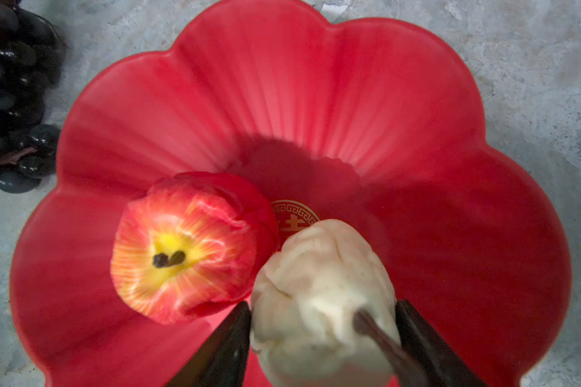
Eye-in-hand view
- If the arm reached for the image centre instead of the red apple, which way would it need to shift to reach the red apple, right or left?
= left
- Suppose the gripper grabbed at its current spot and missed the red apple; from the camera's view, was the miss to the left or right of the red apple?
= right
